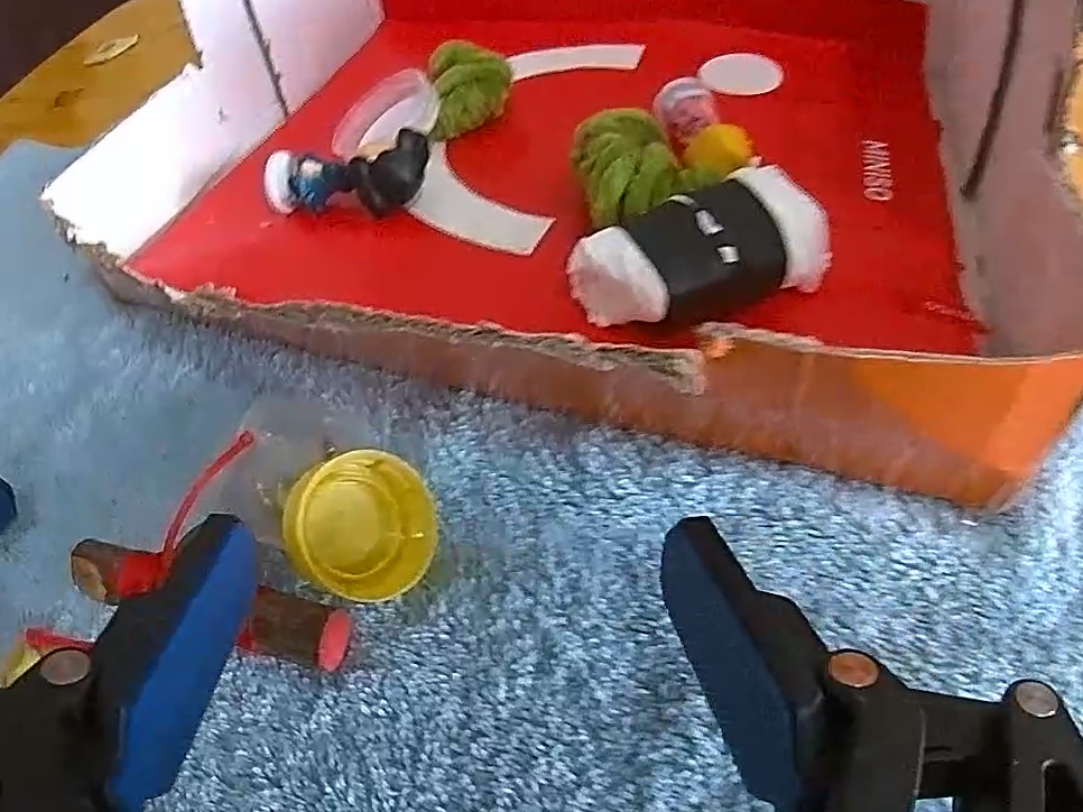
Prompt: In a 1x2 grid whose cells are indexed by increasing x, which cell contains the yellow cap located at <357, 524>, column 1 or column 0?
Response: column 0

Prompt: If the yellow cap located at <357, 524> were pushed to the left in the image, would it end up nearer the photo's centre?
Response: no

